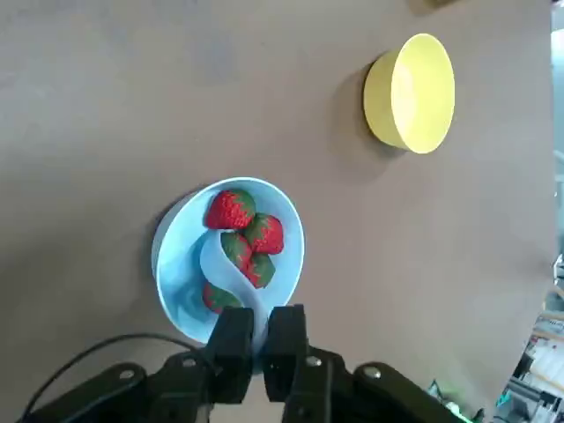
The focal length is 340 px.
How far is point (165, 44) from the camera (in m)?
0.235
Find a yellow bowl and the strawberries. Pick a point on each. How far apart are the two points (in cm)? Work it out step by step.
Yellow bowl: at (380, 101), depth ~ 33.8 cm
Strawberries: at (230, 210), depth ~ 24.3 cm
Offset in the image plane ~ 17.3 cm
Depth offset = 33.8 - 24.3 = 9.5 cm
Straight-line distance = sqrt(offset in the image plane**2 + depth offset**2) = sqrt(17.3**2 + 9.5**2) = 19.7 cm
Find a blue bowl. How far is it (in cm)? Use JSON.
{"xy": [181, 256], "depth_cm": 25.4}
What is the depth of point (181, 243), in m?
0.252
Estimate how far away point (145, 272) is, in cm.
24.8
